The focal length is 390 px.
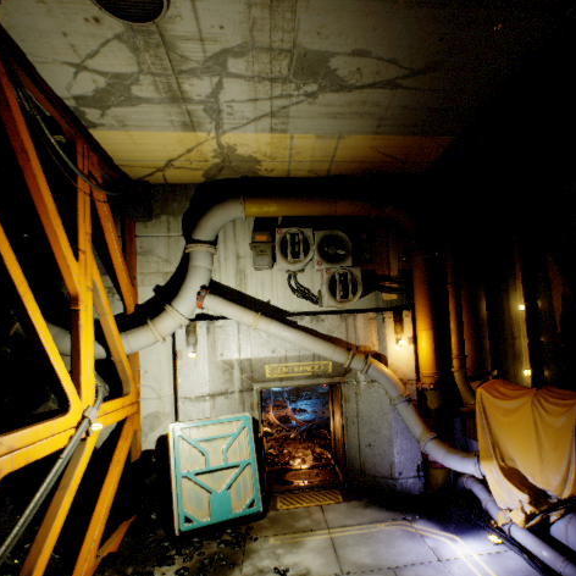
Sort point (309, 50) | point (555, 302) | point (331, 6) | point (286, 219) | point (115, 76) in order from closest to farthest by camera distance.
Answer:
point (331, 6)
point (309, 50)
point (115, 76)
point (555, 302)
point (286, 219)

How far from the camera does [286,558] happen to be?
5.97 m

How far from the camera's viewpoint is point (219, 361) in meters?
8.42

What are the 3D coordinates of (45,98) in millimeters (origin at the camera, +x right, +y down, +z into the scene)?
(-3165, -2479, 5778)

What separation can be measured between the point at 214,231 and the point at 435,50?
16.9 ft

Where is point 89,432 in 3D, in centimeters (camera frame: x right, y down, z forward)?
(-297, 222, 609)

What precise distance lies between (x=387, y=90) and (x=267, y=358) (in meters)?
5.47

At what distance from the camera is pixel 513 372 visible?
26.9 feet

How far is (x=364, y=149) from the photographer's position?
781 cm

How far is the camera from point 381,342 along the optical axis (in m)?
8.53

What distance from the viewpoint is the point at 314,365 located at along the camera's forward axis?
28.5 feet

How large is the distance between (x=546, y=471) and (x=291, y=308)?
571cm

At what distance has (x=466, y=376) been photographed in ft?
24.7

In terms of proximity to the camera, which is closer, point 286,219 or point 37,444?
point 37,444

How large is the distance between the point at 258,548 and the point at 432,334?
536 cm

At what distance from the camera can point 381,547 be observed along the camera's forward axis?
235 inches

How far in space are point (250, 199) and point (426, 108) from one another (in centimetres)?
384

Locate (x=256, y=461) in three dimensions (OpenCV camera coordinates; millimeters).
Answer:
(-678, 3933, 8604)

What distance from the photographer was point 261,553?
20.3 feet

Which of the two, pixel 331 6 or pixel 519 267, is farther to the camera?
pixel 519 267

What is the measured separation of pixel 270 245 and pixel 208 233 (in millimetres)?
1314

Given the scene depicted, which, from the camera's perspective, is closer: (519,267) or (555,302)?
(555,302)

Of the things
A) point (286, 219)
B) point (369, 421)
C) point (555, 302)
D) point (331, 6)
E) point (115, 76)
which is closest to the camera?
point (331, 6)
